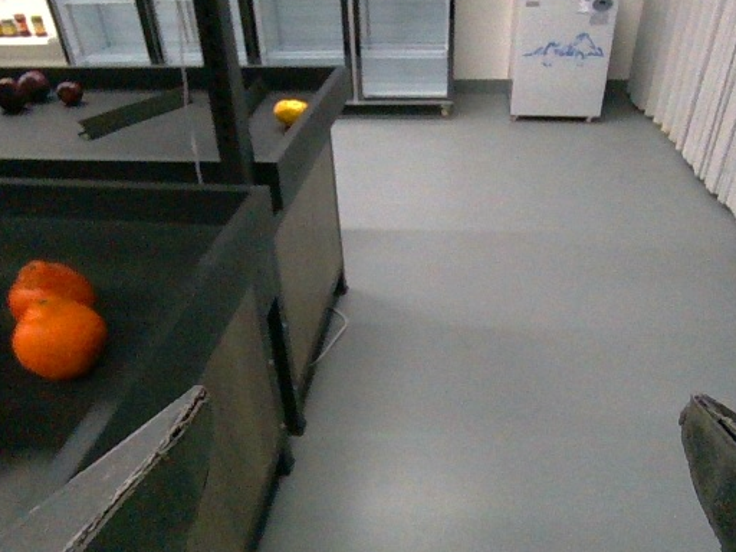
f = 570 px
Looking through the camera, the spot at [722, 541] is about 3.4 in away.
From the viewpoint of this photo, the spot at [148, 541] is 3.2 in away.
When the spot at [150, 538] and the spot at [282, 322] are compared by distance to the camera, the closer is the spot at [150, 538].
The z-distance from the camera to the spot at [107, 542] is 2.8 in.
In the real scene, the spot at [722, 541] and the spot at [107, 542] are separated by 3.5 in, point to point.
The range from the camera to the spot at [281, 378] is 45.4 in.
